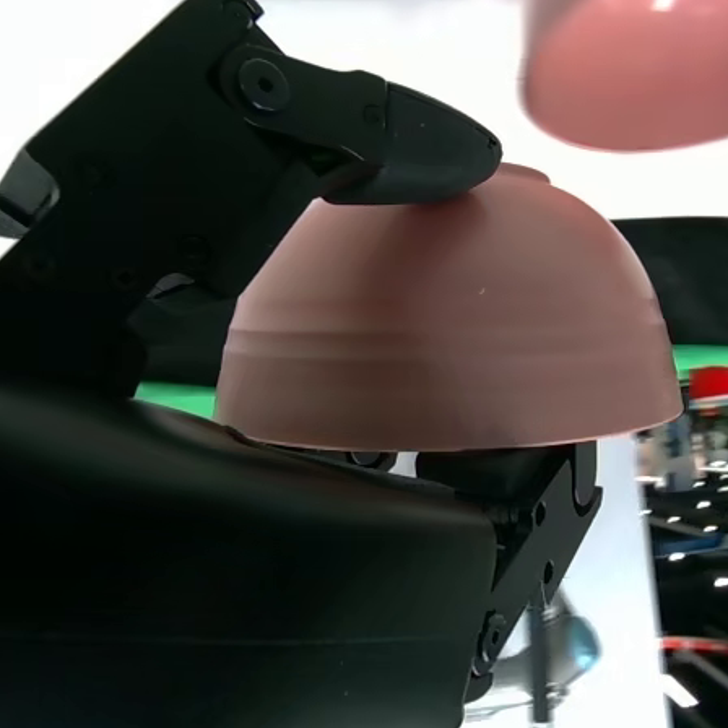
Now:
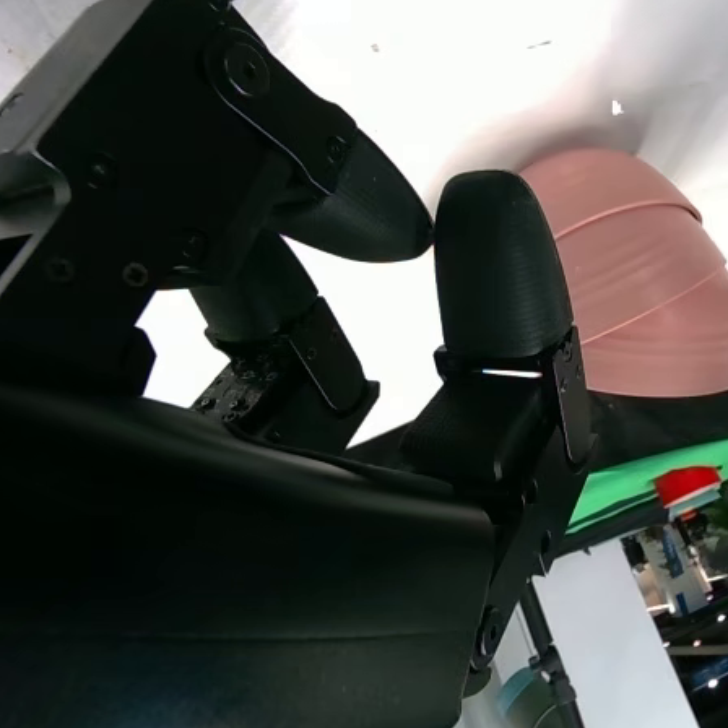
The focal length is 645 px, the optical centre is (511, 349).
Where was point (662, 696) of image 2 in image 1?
[626, 562]
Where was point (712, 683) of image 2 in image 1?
[675, 556]
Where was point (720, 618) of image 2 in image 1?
[701, 504]
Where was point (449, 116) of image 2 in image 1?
out of view
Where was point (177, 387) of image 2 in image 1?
hidden
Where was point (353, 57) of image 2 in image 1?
out of view
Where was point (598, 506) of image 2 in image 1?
hidden
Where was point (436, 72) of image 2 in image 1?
out of view
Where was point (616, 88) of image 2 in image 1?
out of view
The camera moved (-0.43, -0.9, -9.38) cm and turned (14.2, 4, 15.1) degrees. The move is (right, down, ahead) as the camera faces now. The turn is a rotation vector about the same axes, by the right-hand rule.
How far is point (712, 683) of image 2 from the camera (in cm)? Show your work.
In image 1: (675, 556)
Lens distortion: small
With the camera's turn undone = (675, 556) rotated by (-14.2, -4, -15.1) degrees = (718, 692)
Disparity in y = 692 - 683 = 9 px, too small to triangulate
Depth by eye ~ 406.3 cm
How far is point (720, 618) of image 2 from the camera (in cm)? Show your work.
In image 1: (701, 504)
Lens distortion: small
With the camera's turn undone = (701, 504) rotated by (-14.2, -4, -15.1) degrees = (725, 625)
Disparity in y = 625 - 618 = 7 px, too small to triangulate
Depth by eye ~ 402.1 cm
